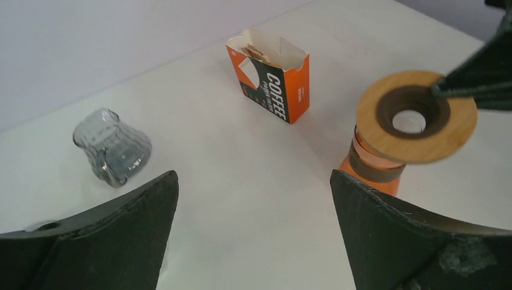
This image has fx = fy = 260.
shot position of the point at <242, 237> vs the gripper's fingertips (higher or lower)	lower
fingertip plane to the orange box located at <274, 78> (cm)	26
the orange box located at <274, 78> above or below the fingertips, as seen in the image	above
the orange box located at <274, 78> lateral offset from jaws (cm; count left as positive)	-3
